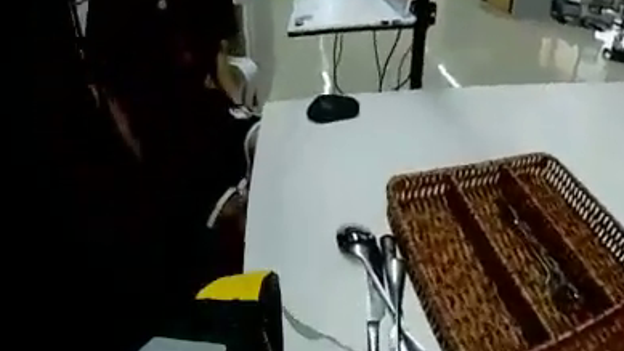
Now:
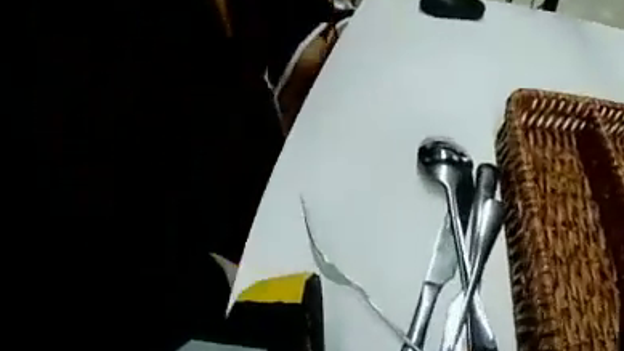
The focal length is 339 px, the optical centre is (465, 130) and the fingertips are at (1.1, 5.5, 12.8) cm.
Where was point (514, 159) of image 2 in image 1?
[399, 229]
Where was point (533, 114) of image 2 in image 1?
[409, 191]
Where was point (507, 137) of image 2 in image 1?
[392, 214]
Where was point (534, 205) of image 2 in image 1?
[418, 256]
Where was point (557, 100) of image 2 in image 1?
[422, 177]
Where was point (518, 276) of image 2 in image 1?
[425, 303]
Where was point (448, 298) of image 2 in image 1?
[386, 329]
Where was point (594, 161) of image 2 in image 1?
[460, 212]
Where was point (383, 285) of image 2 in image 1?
[342, 331]
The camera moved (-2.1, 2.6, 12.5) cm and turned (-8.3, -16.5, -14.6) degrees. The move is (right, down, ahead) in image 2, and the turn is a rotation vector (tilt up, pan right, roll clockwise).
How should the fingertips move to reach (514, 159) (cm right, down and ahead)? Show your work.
In image 1: (399, 229)
Lens distortion: too large to triangulate
Depth: about 25.7 cm
Right of the camera = (x - centre x) * depth / focal length = (514 - 465) * 25.7 / 339 = 3.7 cm
Down from the camera = (y - centre y) * depth / focal length = (159 - 130) * 25.7 / 339 = 2.2 cm
From the fingertips = (right, down, depth) - fingertips = (3.7, 2.2, 25.7) - (1.1, 5.5, 12.8) = (2.6, -3.3, 12.9) cm
Between the fingers? no
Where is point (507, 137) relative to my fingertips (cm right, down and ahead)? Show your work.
In image 1: (392, 214)
Lens distortion: too large to triangulate
Depth: about 28.2 cm
Right of the camera = (x - centre x) * depth / focal length = (507 - 465) * 28.2 / 339 = 3.5 cm
Down from the camera = (y - centre y) * depth / focal length = (137 - 130) * 28.2 / 339 = 0.6 cm
From the fingertips = (right, down, depth) - fingertips = (3.5, 0.6, 28.2) - (1.1, 5.5, 12.8) = (2.4, -4.9, 15.4) cm
Between the fingers? no
